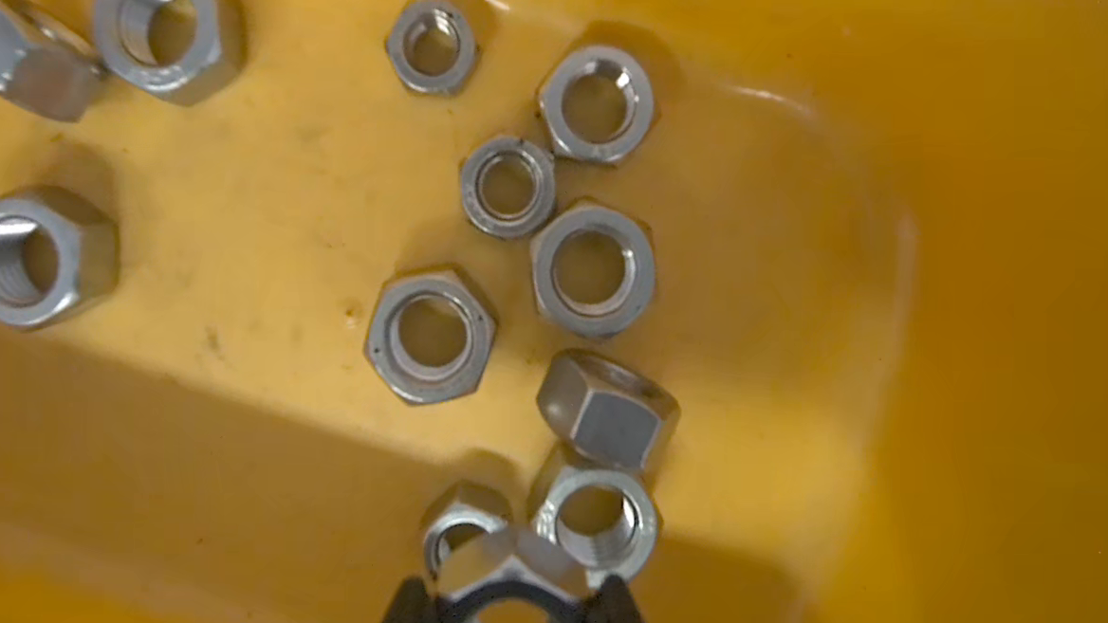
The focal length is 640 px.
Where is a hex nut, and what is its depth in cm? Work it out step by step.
Position in the image: (608, 409)
Opposite edges: (543, 381), (662, 440)
Apparent span = √((662 - 543)² + (440 - 381)²) = 133 px
Real span ≈ 2.5 cm
Distance from the camera = focal length × real span / apparent span = 640 × 2.5 / 133 = 12.0 cm
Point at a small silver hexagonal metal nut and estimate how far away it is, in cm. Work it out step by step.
Position in the image: (470, 512)
Opposite edges: (421, 545), (500, 492)
Apparent span = √((500 - 421)² + (545 - 492)²) = 95 px
Real span ≈ 1.9 cm
Distance from the camera = focal length × real span / apparent span = 640 × 1.9 / 95 = 12.8 cm
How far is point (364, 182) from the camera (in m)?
0.129
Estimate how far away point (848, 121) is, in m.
0.127
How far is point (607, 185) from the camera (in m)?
0.129
